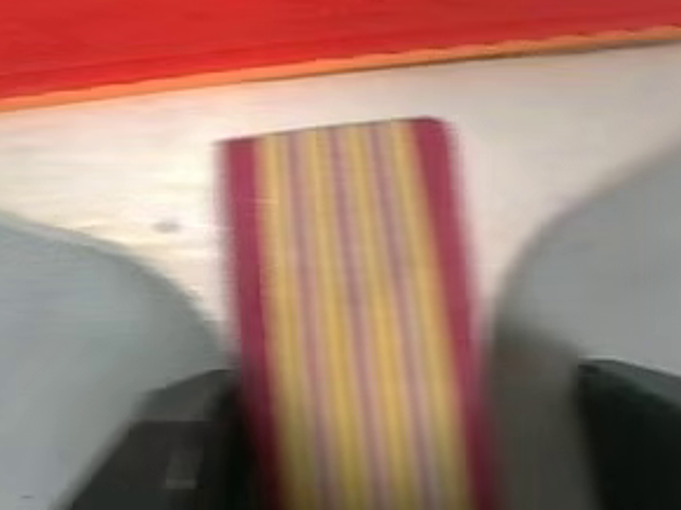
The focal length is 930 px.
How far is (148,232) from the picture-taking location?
0.11 metres

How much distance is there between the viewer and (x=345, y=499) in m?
0.09

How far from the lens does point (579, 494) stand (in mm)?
95

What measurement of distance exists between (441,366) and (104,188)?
0.145ft

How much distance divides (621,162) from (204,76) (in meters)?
0.05

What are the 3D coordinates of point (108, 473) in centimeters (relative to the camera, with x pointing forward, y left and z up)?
(7.3, 1.9, -1.8)

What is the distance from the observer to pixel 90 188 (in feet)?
0.35

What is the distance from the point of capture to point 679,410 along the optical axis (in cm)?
8.2

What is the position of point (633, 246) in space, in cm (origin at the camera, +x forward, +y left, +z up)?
(10.7, -3.3, 0.1)

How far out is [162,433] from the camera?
7.9 centimetres

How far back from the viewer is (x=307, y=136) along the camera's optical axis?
0.11 metres

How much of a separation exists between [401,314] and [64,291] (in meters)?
0.04

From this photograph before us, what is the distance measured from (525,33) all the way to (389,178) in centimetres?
2.5

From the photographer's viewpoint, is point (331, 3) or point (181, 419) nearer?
point (181, 419)

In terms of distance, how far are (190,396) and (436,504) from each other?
0.03 metres

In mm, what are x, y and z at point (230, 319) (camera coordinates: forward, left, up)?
(100, 12, -7)

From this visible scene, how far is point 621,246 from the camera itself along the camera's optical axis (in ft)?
0.35

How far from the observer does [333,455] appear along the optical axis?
9.2 cm
